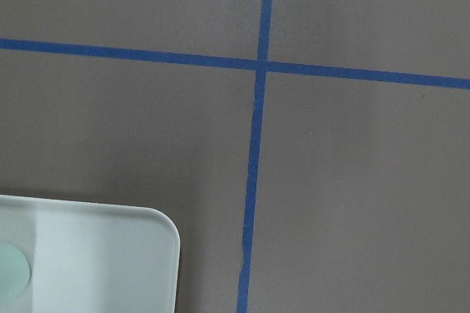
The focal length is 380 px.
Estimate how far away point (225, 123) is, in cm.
37.6
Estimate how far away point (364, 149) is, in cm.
37.9
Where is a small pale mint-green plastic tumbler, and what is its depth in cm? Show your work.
Position in the image: (15, 271)
Edges: (15, 246), (15, 298)
Size in the image = 298 - 246 = 52 px
Real size ~ 5.1 cm
Depth = focal length * real size / size in the image = 380 * 5.1 / 52 = 37.3 cm
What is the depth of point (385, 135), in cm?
38.0
